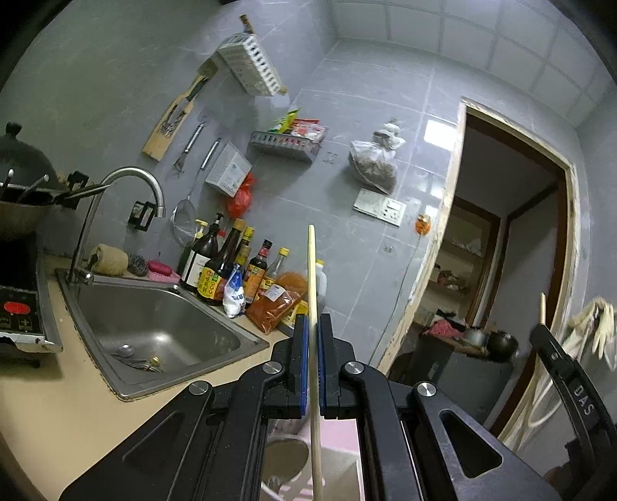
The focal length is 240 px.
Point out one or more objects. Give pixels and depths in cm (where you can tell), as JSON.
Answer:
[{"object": "hanging gloves", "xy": [605, 320]}, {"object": "glossy grey wall tiles", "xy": [437, 130], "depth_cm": 75.6}]

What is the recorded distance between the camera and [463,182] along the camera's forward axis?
1758mm

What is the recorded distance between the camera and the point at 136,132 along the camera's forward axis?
1.327 feet

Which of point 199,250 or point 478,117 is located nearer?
point 199,250

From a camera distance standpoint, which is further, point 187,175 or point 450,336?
point 450,336

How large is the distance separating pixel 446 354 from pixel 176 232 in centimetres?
128.3

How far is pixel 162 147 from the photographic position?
492 millimetres

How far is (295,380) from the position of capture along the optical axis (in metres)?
0.073

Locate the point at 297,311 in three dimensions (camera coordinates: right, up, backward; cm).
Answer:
(-3.5, -14.9, -68.3)

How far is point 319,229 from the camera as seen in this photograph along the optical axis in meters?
0.809

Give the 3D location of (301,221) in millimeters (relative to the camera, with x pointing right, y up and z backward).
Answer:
(-29, 135, -830)

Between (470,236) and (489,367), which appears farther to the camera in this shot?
(470,236)

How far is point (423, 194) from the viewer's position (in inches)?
29.22

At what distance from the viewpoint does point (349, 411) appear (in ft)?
0.212

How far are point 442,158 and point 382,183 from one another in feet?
0.967

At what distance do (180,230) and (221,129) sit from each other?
36.2 cm

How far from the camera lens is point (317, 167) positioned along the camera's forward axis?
2.787 feet

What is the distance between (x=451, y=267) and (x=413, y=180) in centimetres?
148.3
